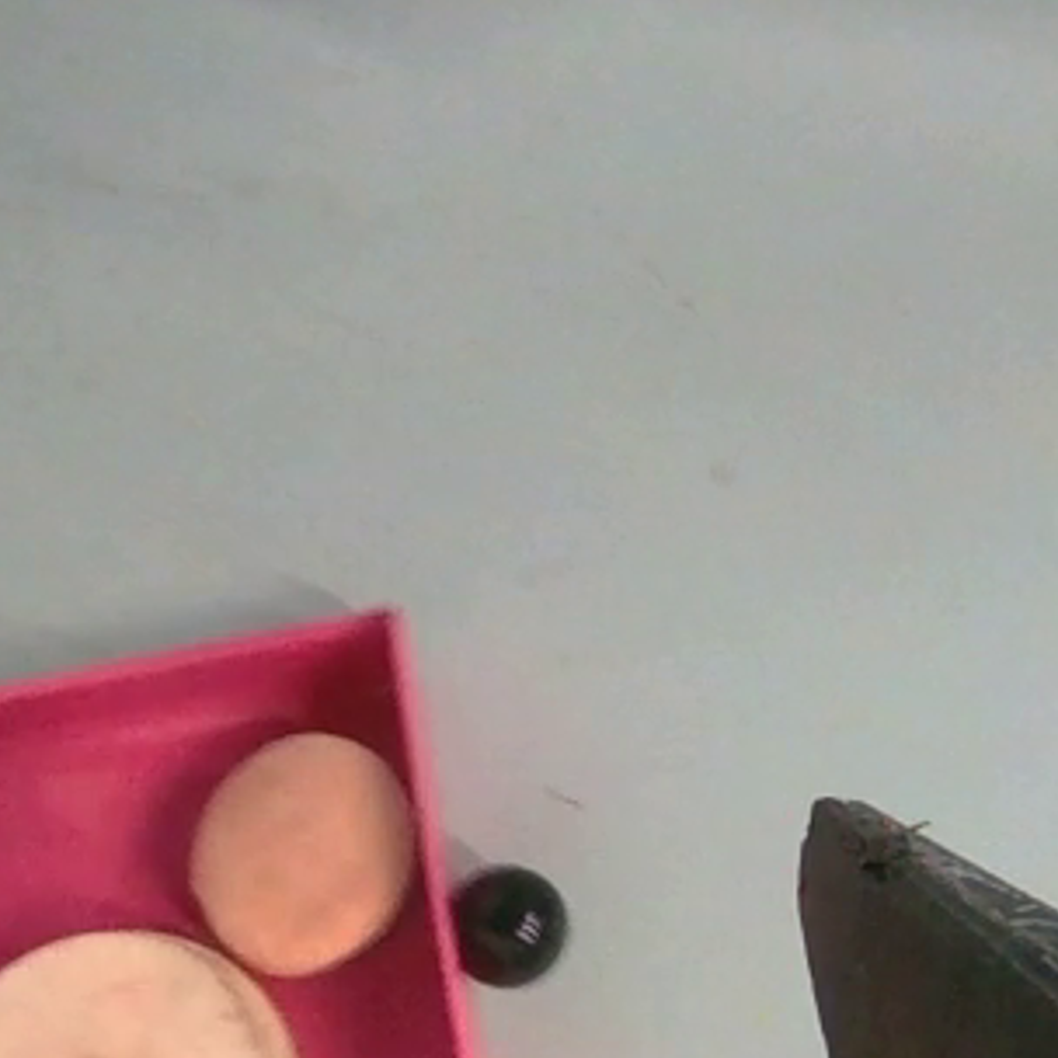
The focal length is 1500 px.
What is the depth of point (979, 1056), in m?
0.106
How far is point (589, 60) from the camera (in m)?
0.487
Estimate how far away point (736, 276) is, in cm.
44.8
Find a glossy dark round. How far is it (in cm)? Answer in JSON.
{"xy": [506, 910], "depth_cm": 36.5}
